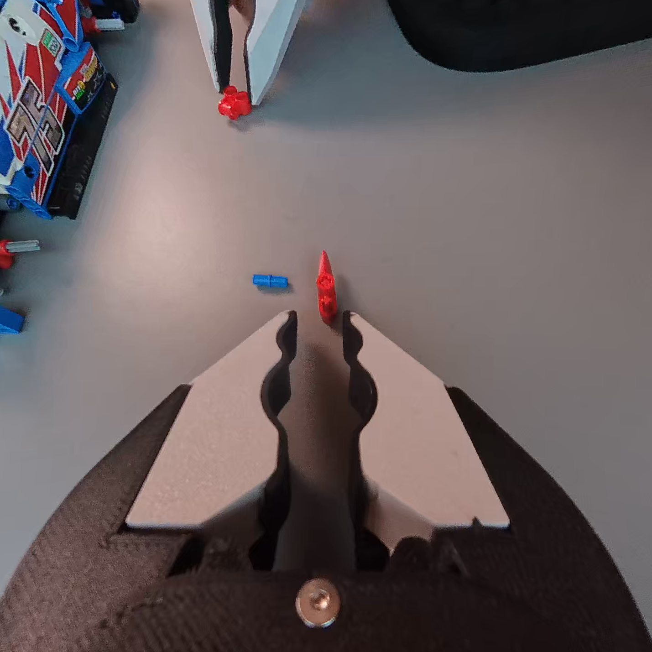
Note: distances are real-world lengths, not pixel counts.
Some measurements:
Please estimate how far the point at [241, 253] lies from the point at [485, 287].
11.4 centimeters
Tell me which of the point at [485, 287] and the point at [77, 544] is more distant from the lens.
the point at [485, 287]
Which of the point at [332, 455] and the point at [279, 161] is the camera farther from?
the point at [279, 161]
